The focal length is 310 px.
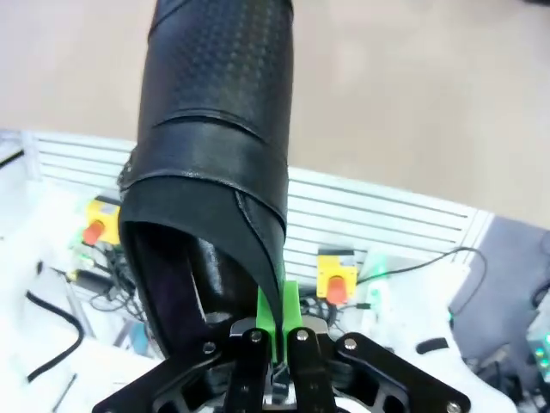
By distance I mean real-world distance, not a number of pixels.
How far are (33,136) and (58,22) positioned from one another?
0.377 m

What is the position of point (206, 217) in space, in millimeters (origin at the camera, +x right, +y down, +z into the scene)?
(-21, 1, 94)

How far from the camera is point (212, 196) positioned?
9.6 cm

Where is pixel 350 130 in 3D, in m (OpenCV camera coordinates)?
(0.088, -0.096, 0.348)

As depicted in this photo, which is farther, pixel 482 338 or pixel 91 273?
pixel 482 338

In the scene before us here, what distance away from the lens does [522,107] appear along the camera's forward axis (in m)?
0.291

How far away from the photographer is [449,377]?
365mm

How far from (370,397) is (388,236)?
0.517m

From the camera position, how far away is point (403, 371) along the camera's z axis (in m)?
0.084

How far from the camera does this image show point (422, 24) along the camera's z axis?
27.1cm

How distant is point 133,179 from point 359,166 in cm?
31.3

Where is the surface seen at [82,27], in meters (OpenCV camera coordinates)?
(-0.257, -0.248, 0.307)

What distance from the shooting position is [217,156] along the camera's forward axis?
0.324 ft

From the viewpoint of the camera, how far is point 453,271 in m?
0.573

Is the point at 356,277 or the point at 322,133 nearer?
the point at 322,133

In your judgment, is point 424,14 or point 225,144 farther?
point 424,14

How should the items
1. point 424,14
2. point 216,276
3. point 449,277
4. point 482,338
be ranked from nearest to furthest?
1. point 216,276
2. point 424,14
3. point 449,277
4. point 482,338

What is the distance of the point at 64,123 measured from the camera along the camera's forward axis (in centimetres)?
38.5

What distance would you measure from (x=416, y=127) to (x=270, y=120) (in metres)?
0.284

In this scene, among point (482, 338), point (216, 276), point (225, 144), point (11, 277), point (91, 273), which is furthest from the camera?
point (482, 338)

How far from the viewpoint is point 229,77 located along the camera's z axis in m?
0.106

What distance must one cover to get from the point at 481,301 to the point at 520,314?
0.467 metres

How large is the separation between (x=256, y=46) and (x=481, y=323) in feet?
7.502
